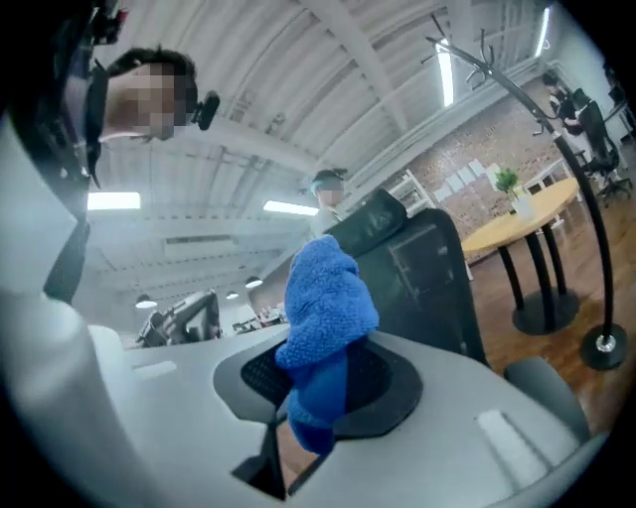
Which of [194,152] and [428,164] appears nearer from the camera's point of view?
[194,152]

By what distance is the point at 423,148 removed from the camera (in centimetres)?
191.0

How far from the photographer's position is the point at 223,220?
2.38 meters

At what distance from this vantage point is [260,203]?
257.1cm

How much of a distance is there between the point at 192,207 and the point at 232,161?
3.297ft

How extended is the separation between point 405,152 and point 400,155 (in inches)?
3.97

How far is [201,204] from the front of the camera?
187.9 centimetres

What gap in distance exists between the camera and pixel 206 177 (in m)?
1.54

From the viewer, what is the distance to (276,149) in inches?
55.74

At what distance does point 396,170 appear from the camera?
7.482 ft

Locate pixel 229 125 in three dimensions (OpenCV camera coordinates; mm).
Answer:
(-873, -1207, 1036)

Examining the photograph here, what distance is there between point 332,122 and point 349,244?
2038mm

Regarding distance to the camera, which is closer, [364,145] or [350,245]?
[350,245]

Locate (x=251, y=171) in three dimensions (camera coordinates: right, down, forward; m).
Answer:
(-0.964, -1.134, 1.838)

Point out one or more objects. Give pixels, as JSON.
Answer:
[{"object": "cloth", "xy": [324, 298]}]

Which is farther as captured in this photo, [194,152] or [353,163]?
[353,163]

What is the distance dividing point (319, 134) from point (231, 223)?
210.5 centimetres

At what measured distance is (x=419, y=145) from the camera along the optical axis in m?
1.93
